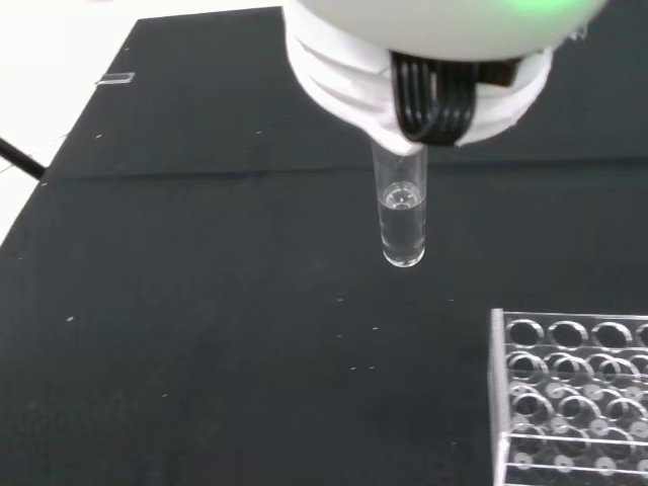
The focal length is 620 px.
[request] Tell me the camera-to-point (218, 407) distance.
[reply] About 445 mm.
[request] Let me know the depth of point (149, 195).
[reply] Roughly 610 mm from the viewpoint.
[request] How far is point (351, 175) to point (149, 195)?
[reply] Just about 200 mm.
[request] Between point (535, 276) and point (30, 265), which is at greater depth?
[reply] It would be point (30, 265).
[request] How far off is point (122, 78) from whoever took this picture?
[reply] I'd estimate 766 mm.
